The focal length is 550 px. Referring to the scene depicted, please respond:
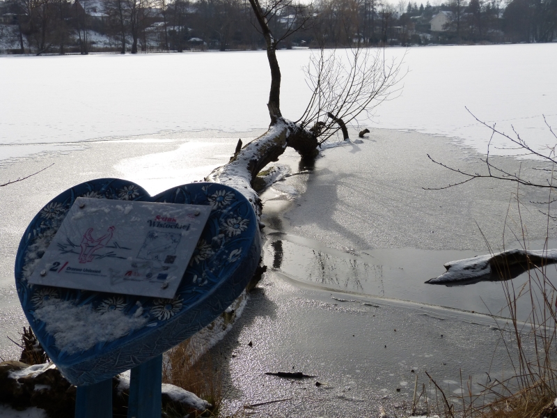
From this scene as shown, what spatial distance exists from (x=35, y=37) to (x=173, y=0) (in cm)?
1708

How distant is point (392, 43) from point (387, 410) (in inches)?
2221

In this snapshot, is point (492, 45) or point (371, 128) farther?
point (492, 45)

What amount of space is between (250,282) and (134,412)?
223 cm

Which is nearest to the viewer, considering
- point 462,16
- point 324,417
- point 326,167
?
point 324,417

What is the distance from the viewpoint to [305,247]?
493 centimetres

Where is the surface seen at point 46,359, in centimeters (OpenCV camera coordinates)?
(-111, 72, 264)

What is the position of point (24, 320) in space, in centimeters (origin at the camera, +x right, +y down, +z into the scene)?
(-162, 71, 351)

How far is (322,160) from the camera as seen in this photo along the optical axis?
28.9 feet

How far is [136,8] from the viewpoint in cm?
4988

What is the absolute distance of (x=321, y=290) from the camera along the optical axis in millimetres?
4039

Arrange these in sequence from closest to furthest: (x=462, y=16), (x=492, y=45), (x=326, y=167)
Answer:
(x=326, y=167) < (x=492, y=45) < (x=462, y=16)

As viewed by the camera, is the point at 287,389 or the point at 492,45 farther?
the point at 492,45

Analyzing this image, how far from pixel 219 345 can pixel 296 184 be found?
13.9 ft

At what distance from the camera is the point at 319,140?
10.2 m

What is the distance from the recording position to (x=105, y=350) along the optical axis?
1509mm

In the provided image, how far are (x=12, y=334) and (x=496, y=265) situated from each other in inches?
126

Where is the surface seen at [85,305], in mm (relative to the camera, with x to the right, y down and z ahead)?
(-571, 285, 1632)

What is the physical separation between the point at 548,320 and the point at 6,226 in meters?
4.62

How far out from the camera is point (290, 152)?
9648mm

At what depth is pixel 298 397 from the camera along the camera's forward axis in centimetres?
270

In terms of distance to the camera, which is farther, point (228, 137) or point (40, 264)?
point (228, 137)

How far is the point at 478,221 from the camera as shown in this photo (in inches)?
214
